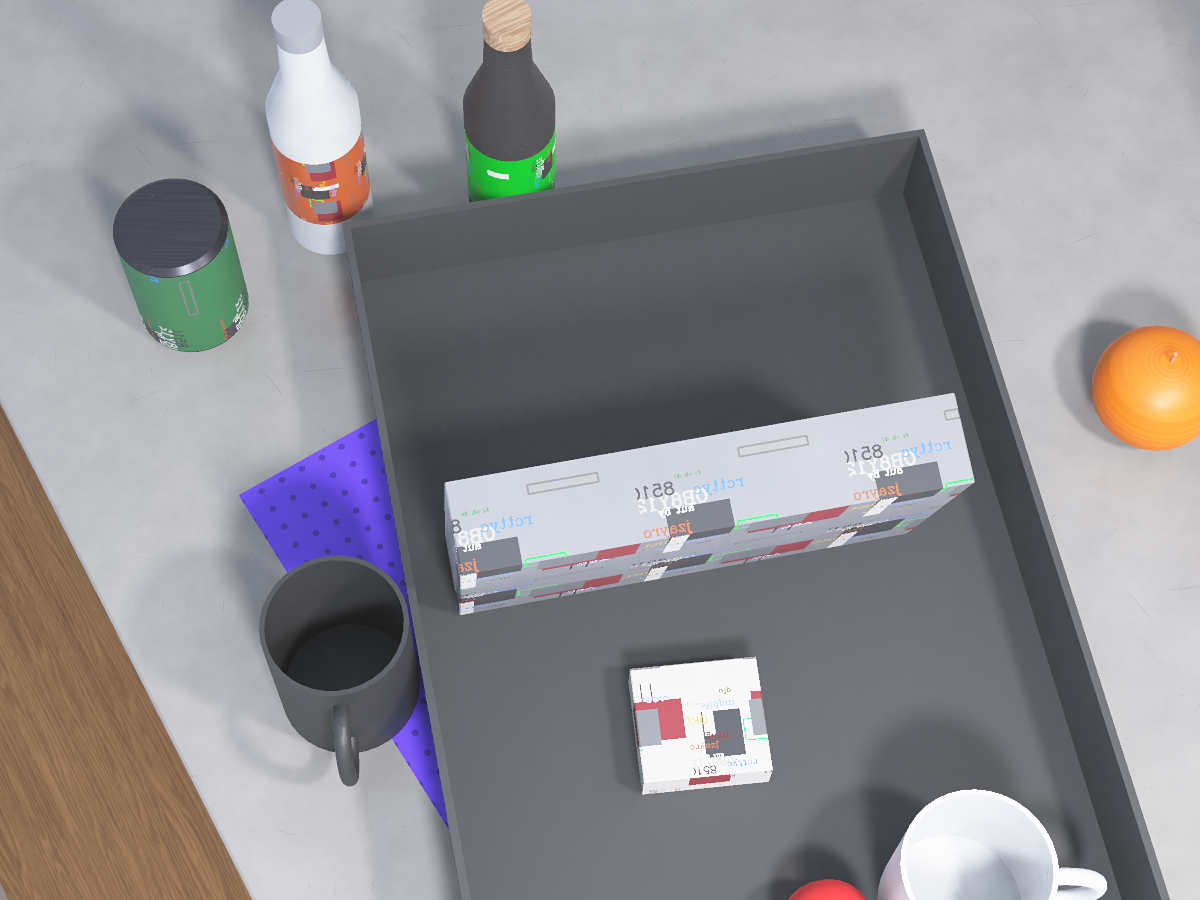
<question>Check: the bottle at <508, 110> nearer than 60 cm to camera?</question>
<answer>no</answer>
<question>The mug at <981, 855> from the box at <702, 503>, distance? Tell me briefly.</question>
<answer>Somewhere around 30 cm.</answer>
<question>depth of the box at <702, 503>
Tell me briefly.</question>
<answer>Depth: 120 cm.</answer>
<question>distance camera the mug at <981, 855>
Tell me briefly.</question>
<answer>129 cm from the camera.</answer>
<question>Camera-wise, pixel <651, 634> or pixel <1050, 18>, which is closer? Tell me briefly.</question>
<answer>Pixel <651, 634> is nearer.</answer>
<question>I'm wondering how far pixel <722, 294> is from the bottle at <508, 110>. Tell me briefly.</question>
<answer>Around 22 cm.</answer>
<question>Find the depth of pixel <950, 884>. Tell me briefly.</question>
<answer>About 129 cm from the camera.</answer>
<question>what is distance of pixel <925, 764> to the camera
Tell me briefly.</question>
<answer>About 132 cm from the camera.</answer>
